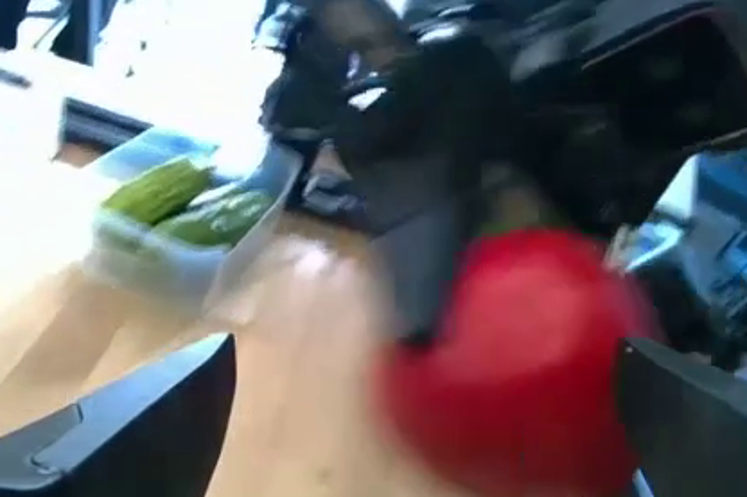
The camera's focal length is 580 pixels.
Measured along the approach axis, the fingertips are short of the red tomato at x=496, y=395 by 0.009 metres.
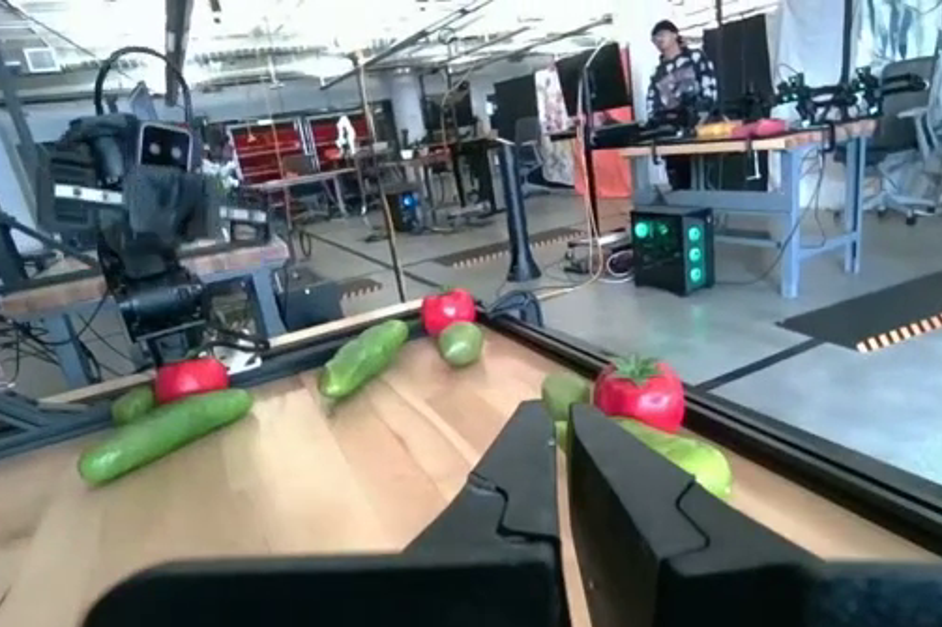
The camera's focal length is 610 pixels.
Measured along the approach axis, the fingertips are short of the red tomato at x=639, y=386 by 0.299 metres.
